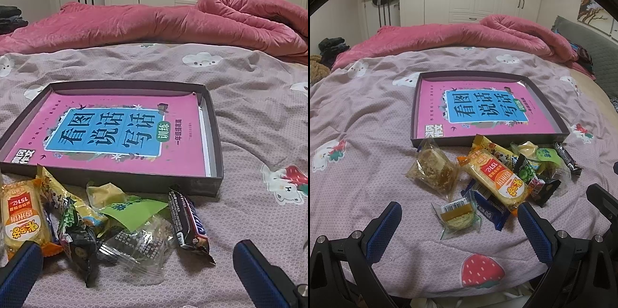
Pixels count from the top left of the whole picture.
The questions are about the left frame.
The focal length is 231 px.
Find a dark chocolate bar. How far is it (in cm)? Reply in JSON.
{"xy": [189, 221], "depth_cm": 20.3}
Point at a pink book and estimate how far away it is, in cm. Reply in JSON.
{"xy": [120, 135], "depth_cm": 32.7}
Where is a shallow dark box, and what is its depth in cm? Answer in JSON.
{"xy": [104, 180], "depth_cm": 25.1}
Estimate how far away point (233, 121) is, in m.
0.334
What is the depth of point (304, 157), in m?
0.278
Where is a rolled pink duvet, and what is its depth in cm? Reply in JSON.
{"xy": [217, 22], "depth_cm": 64.4}
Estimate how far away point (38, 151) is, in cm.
31.2
